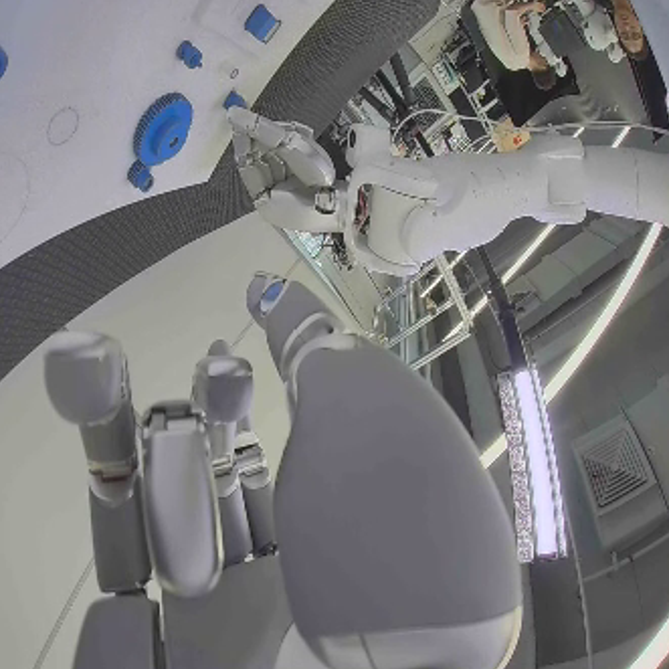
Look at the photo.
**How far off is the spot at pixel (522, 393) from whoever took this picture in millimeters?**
596 millimetres

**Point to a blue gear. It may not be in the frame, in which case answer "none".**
(164, 118)

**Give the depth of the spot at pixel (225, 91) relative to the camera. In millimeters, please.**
248 millimetres

